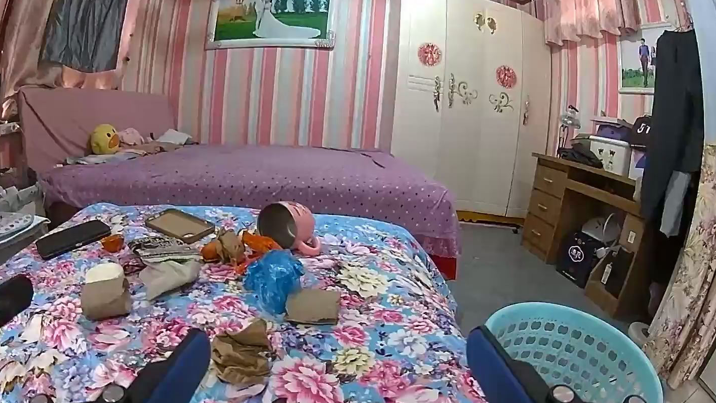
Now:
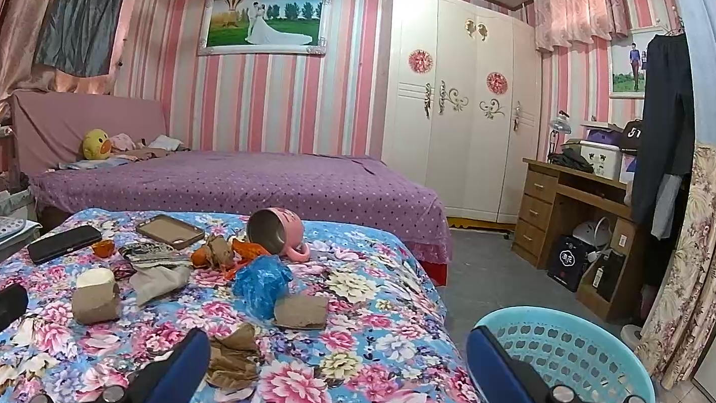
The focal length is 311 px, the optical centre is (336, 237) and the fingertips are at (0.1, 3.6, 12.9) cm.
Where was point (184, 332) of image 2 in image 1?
[195, 327]
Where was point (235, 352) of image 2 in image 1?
[247, 348]
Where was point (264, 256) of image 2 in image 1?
[275, 250]
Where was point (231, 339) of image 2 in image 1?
[242, 335]
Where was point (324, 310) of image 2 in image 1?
[336, 305]
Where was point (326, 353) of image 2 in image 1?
[338, 348]
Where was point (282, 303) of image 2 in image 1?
[293, 298]
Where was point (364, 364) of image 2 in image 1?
[376, 360]
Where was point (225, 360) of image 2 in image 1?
[237, 356]
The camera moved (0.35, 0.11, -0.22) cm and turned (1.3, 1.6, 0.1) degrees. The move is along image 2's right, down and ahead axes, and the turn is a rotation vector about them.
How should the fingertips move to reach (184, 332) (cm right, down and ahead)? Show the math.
Same point in image 1: (195, 327)
Lens distortion: too large to triangulate
Depth by eye ≈ 27.6 cm
Right of the camera ≈ -15.3 cm
Down from the camera ≈ 9.5 cm
Offset = (right, down, depth) − fingertips = (-15.3, 9.5, 27.6) − (0.1, 3.6, 12.9) = (-15.4, 5.9, 14.7) cm
Between the fingers? no
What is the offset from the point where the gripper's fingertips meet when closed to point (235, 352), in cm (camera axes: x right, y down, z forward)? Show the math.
Same point in image 1: (247, 348)
Lens distortion: small
With the camera's turn undone = (247, 348) rotated by (-1.3, -1.6, -0.1) degrees = (237, 357)
Disparity in y = 357 − 352 = 5 px, too small to triangulate
Depth by eye ≈ 23.0 cm
Right of the camera ≈ -8.2 cm
Down from the camera ≈ 9.3 cm
Offset = (right, down, depth) − fingertips = (-8.2, 9.3, 23.0) − (0.1, 3.6, 12.9) = (-8.3, 5.7, 10.1) cm
Between the fingers? no
